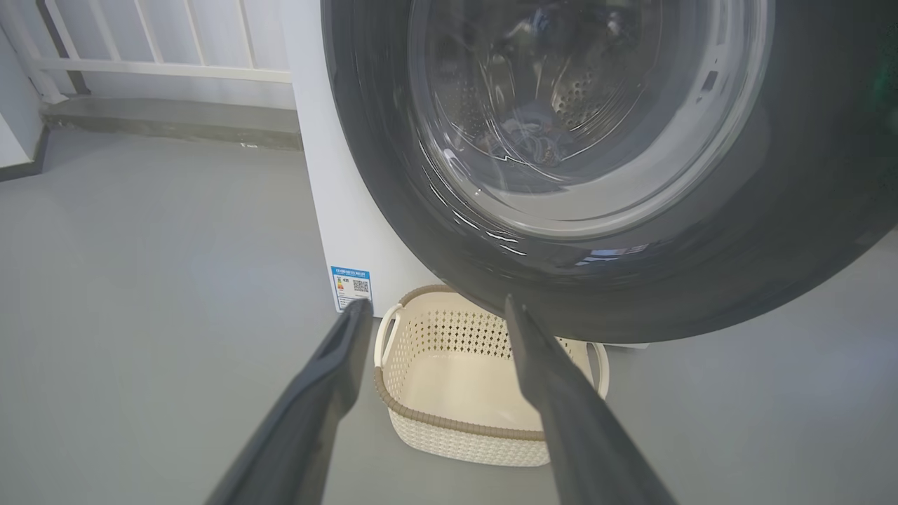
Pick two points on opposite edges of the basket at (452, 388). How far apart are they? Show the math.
Real size ≈ 22.5 cm
Endpoints: (417, 290), (480, 462)
Size in pixels = √((480 − 417)² + (462 − 290)²) = 183 px
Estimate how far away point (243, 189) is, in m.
0.89
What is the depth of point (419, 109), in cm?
37.8
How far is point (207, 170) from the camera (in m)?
0.96
